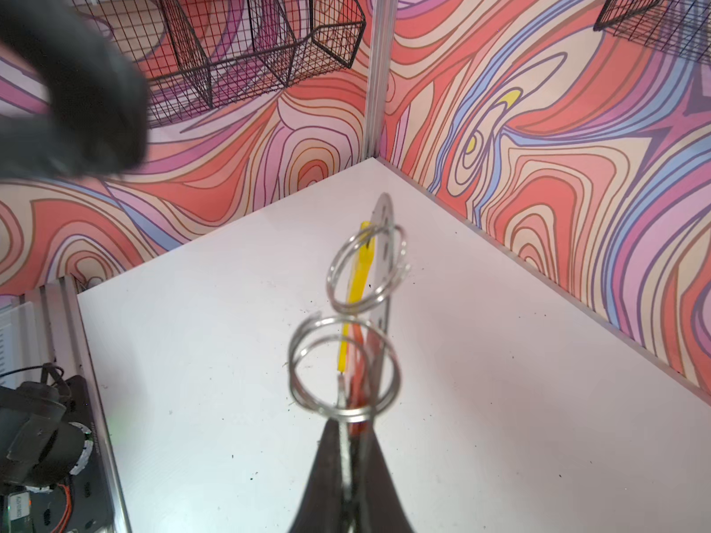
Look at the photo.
Give the depth of the surface at [75, 290] relative to the camera. Use metres. Leave out the unit. 0.509
What depth does the camera see the surface at [644, 21] at, in metres? Leave out the unit. 0.386
how far is the surface at [643, 422] from the surface at [551, 472] in real life
Use metres. Leave out the unit. 0.170
The surface at [436, 385] from the surface at [644, 21], distance, in metres? Leave out the unit. 0.513
What's the z-distance of the surface at [643, 422] from the camera, in metres? Leave out the unit. 0.446
Quick check: how far is the surface at [517, 460] from the surface at [75, 290], in metres? Leave out the unit. 0.746
the depth at the surface at [528, 415], in metres? Leave out the unit. 0.439
